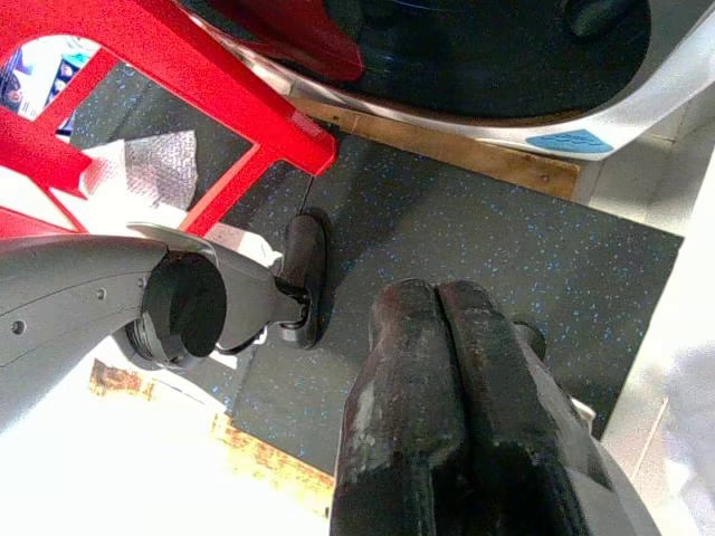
* **camera range to the dark speckled floor near (469, 236):** 63.3 centimeters
* **nearer item, the point at (244, 404) vs the red stool near (208, 76):** the red stool near (208, 76)
* **estimated depth of the point at (486, 139):** 65.8 centimeters
* **the point at (112, 333) distance from viewpoint:** 26.4 centimeters
* **camera range to the point at (434, 206):** 64.6 centimeters
* **the point at (158, 212) camera range:** 76.8 centimeters
* **the point at (673, 35) depth estimate:** 27.6 centimeters
